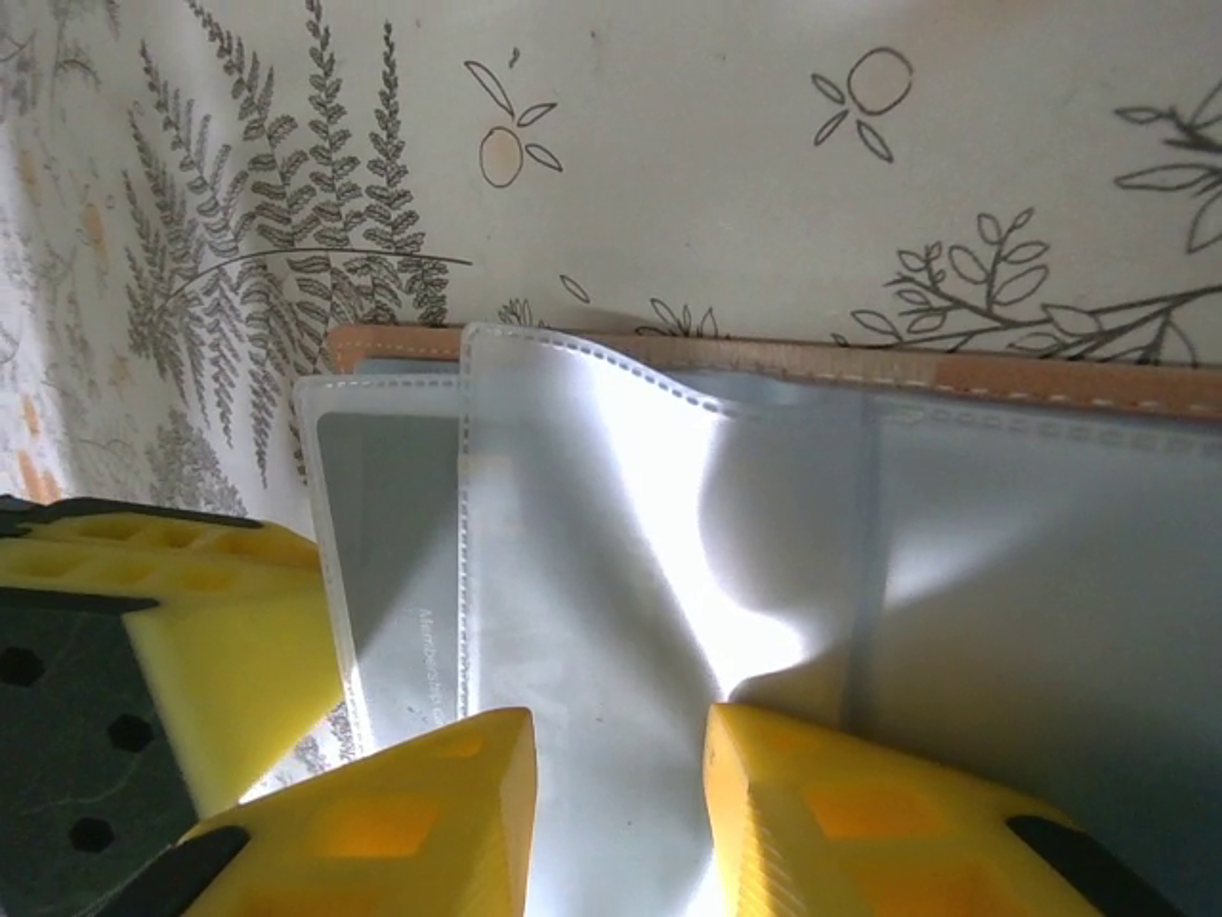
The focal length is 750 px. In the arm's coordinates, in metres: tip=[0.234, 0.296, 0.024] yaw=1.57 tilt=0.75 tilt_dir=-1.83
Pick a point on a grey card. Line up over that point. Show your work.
Grey card: pixel (392, 554)
Going straight down, the gripper lands at: (662, 715)
Error right in the picture ≈ -0.043 m
Error up in the picture ≈ 0.016 m
Picture right, in the arm's axes = (cos(yaw), sin(yaw)) = (cos(1.57), sin(1.57)) = (0.001, 1.000)
Picture up, in the arm's axes = (-sin(yaw), cos(yaw)) = (-1.000, 0.001)
Move = error right × picture right + error up × picture up = -0.043 × (0.001, 1.000) + 0.016 × (-1.000, 0.001) = (-0.016, -0.043) m
Goal = tip + move = (0.234, 0.296) + (-0.016, -0.043) = (0.218, 0.253) m
Distance to move = √((-0.016)² + (-0.043)²) = 0.046 m
Lined up before moving (within 0.02 m)? 0.046 ≥ 0.02, so no
